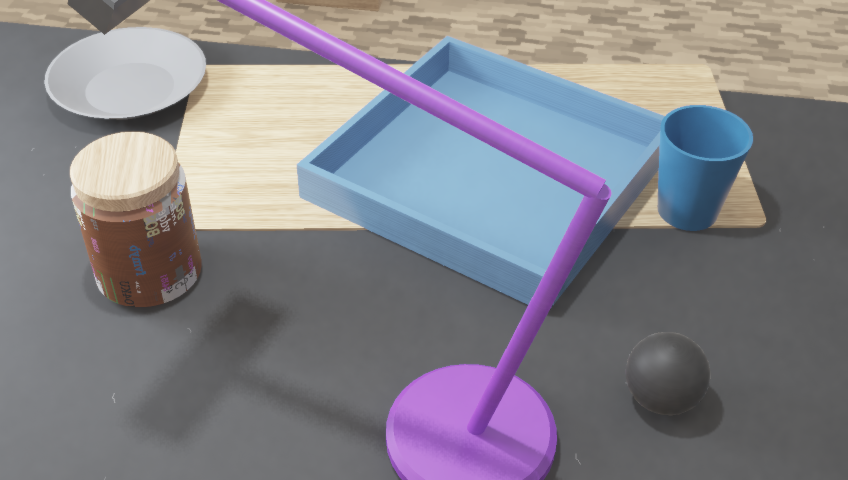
(1) Can you tell me whether the surface at (439,176) or the jar at (136,218) is closer to the camera?
(A) the jar at (136,218)
(B) the surface at (439,176)
Solution: A
(2) What depth would a depth sensor at the camera report for the tray at (480,174)?
(A) 1822 mm
(B) 915 mm
Solution: B
(3) For this photo, is the surface at (704,190) or the plate at (125,73) closer to the camera?
(A) the plate at (125,73)
(B) the surface at (704,190)
Solution: B
(4) Which object, the surface at (346,138) or the surface at (802,42), has more distance to the camera?
(A) the surface at (802,42)
(B) the surface at (346,138)
Solution: A
(5) From the camera's point of view, is the surface at (562,132) or the surface at (479,388) farther away?
(A) the surface at (479,388)
(B) the surface at (562,132)
Solution: B
(6) Estimate the distance between the camera and the cup at (693,177).
(A) 1556 mm
(B) 2939 mm
(C) 436 mm
(D) 824 mm
Solution: D
(7) Estimate the distance between the camera and the surface at (623,161).
(A) 930 mm
(B) 549 mm
(C) 325 mm
Solution: A
(8) Between the tray at (480,174) and the cup at (693,177), what's the distance?
(A) 96 mm
(B) 50 mm
(C) 184 mm
(D) 26 mm
Solution: C
